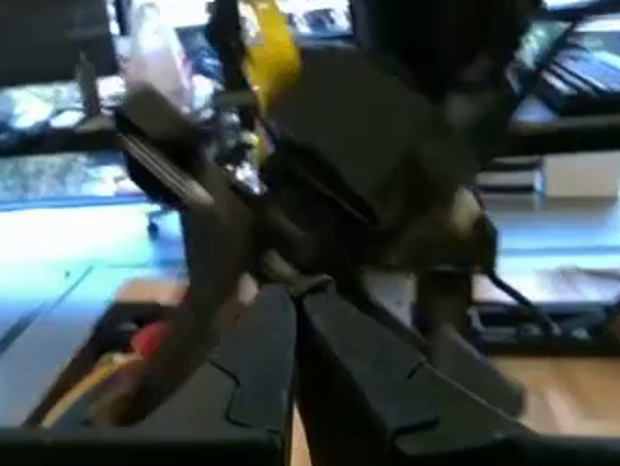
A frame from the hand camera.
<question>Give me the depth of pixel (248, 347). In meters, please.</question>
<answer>Its depth is about 0.076 m.</answer>
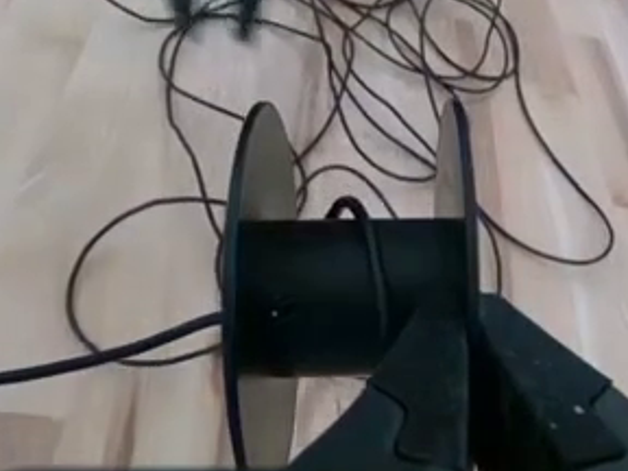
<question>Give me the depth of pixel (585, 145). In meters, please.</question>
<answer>Its depth is about 0.434 m.</answer>
